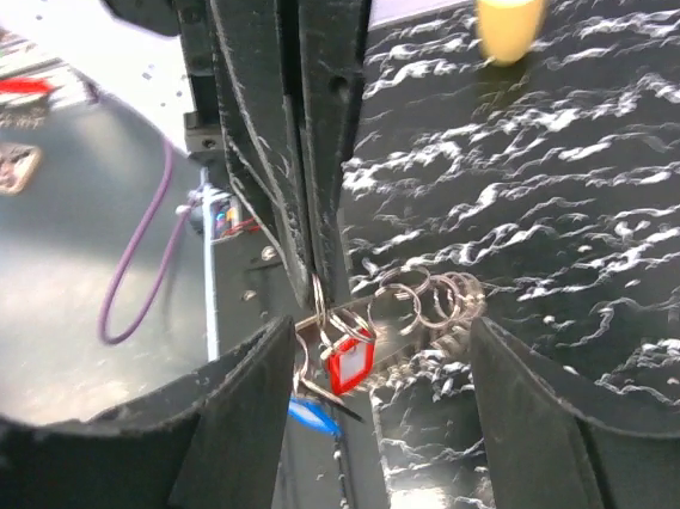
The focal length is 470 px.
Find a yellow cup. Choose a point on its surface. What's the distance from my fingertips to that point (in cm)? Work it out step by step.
Where the fingertips would meet: at (381, 325), depth ~ 14.9 cm
Yellow cup: at (510, 2), depth ~ 52.2 cm
Ahead = object depth - fingertip depth = 52.2 - 14.9 = 37.3 cm
Right of the fingertips ~ 14.1 cm
Down from the fingertips ~ -31.3 cm
Distance = sqrt(ahead**2 + right**2 + down**2) = sqrt(37.3**2 + 14.1**2 + (-31.3)**2) = 50.7 cm
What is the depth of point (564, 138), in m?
0.56
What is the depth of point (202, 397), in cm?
8.2
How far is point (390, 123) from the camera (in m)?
0.61
